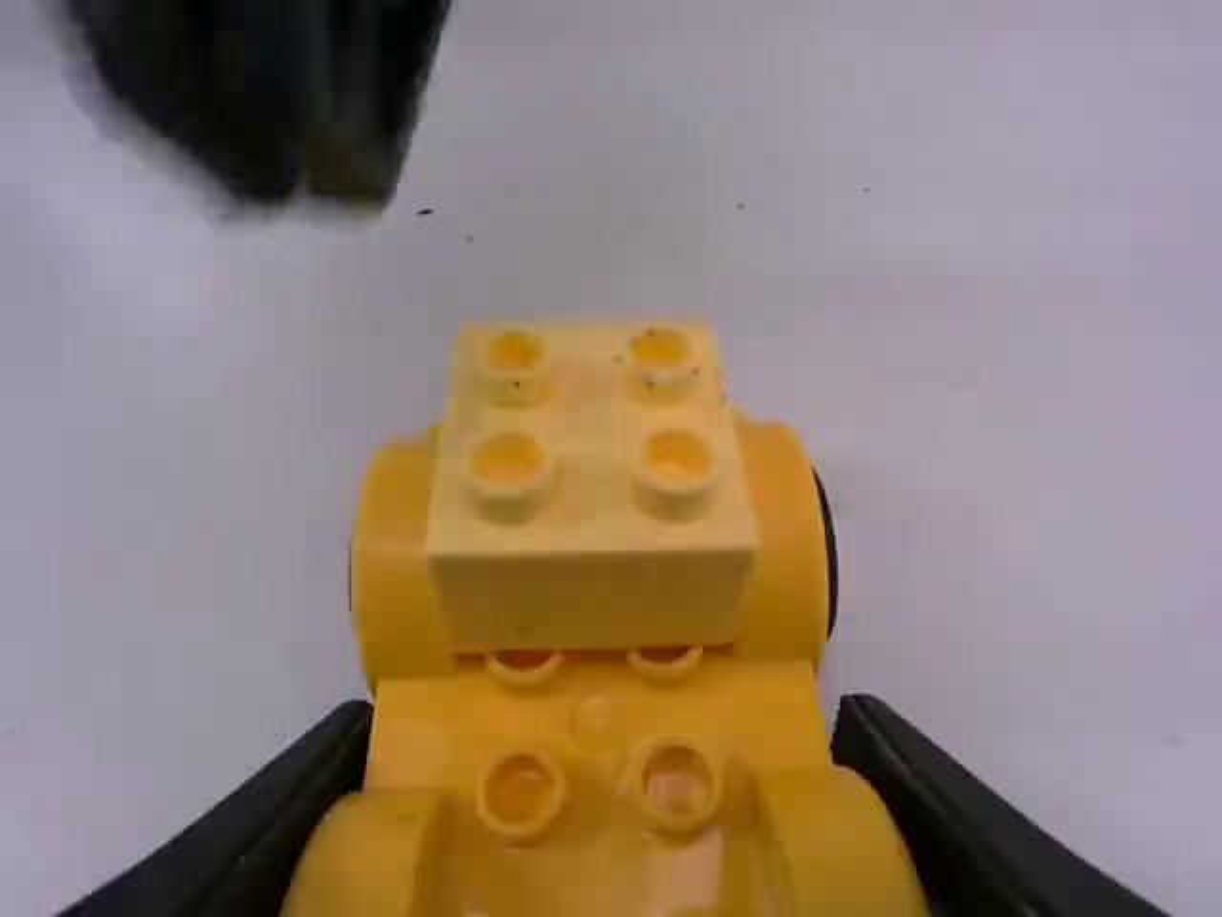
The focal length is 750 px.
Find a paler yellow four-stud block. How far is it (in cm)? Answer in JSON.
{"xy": [589, 518], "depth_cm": 7.6}
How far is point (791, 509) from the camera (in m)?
0.088
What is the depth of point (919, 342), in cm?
14.6
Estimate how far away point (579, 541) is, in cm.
7.4
